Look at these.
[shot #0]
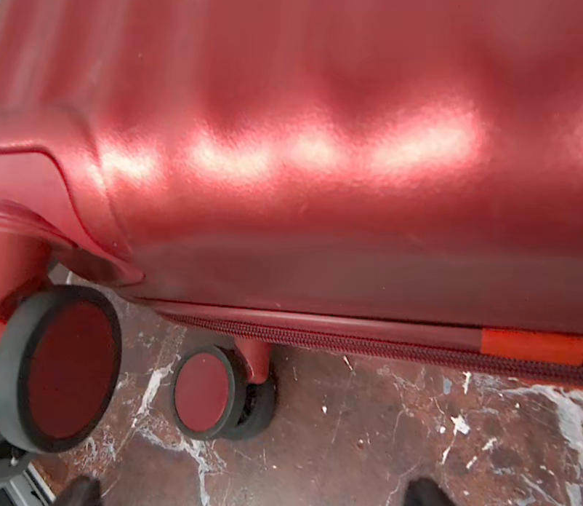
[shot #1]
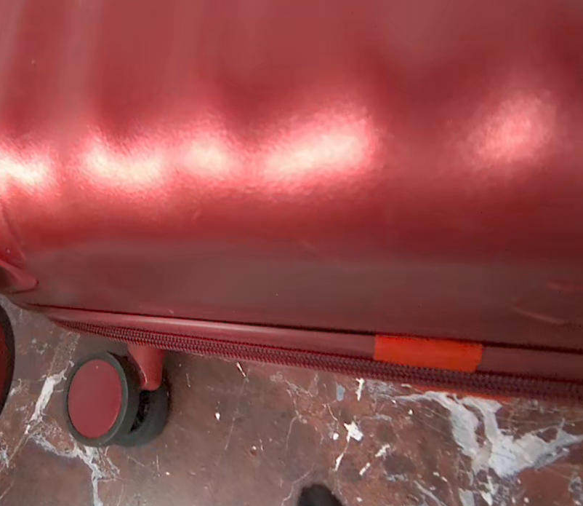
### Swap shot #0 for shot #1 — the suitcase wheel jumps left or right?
left

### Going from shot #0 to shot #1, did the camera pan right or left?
right

